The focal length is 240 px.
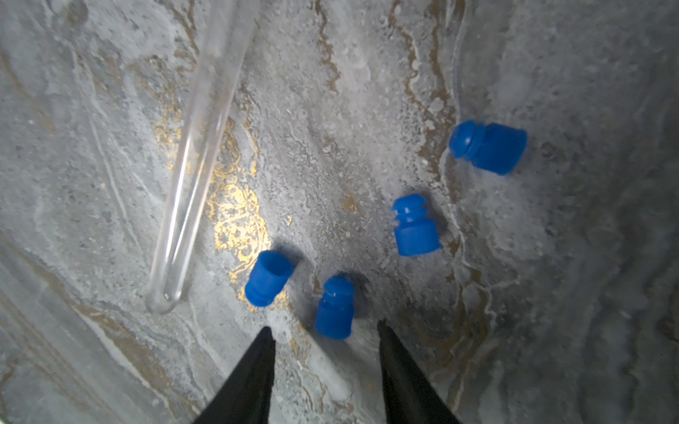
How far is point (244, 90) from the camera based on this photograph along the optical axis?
9.9 cm

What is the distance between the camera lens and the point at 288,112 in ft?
0.325

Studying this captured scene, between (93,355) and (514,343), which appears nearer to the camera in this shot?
(514,343)

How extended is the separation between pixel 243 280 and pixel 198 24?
10.4cm

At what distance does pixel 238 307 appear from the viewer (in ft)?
0.376

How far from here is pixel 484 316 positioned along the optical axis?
0.103 meters

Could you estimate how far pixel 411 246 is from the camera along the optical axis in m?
0.088

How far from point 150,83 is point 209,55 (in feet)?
0.096

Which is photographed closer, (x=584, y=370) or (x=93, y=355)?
(x=584, y=370)

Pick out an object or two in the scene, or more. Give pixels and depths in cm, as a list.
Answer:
- blue stopper [334,306]: 9.9 cm

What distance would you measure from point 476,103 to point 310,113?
0.065 m

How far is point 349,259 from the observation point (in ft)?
0.348

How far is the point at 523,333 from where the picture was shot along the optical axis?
0.338 ft

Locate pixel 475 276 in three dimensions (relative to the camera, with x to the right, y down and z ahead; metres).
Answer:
(0.063, 0.028, 0.101)

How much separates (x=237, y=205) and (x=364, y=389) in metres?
0.102

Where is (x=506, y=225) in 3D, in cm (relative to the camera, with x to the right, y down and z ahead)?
(7.3, 0.7, 9.7)

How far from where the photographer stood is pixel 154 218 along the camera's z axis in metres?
0.112
